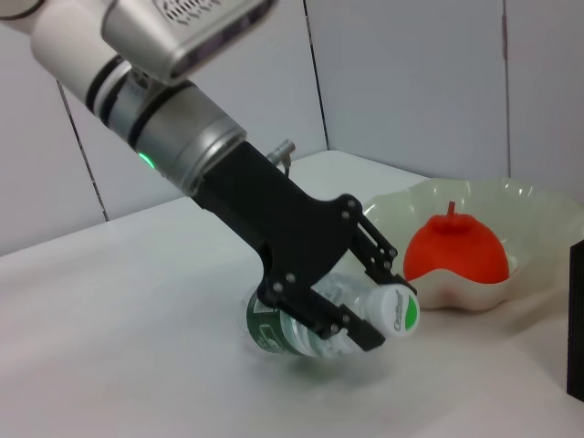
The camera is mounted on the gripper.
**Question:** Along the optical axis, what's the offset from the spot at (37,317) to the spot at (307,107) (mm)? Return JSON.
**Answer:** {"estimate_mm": 354}

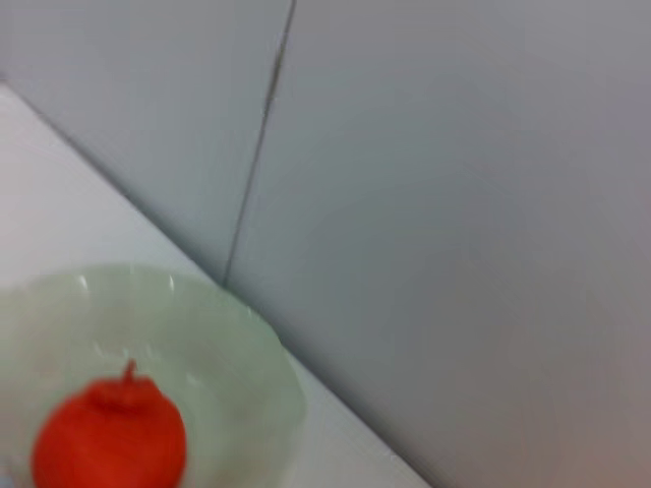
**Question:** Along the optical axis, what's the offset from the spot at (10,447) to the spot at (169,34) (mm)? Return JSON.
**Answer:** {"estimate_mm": 156}

